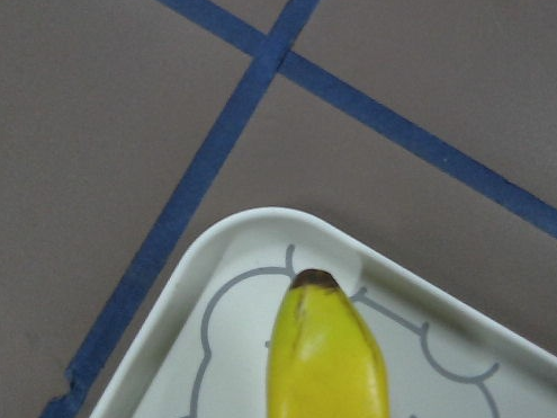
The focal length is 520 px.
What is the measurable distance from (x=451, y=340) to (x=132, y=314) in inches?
4.39

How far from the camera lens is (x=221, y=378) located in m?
0.18

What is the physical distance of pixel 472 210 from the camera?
19.0cm

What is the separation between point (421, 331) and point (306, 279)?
0.230 feet

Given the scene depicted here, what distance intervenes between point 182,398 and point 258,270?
0.05 m

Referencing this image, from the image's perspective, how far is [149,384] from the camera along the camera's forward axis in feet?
0.57

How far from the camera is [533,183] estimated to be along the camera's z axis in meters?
0.19

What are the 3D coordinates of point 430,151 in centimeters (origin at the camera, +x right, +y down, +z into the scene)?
(5.5, -2.1, 19.0)

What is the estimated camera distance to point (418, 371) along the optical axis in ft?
0.60

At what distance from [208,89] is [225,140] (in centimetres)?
1.9

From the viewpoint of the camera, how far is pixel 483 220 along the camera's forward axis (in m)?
0.19

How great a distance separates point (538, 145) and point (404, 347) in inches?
3.53

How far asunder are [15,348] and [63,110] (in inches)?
3.21

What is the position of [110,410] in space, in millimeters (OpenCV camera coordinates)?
(-54, 65, 170)

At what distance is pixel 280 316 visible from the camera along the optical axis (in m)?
0.14

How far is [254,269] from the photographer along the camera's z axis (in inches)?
7.11

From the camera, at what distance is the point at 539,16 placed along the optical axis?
19.7 centimetres

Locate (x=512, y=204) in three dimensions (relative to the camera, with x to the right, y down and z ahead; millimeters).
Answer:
(86, -2, 191)
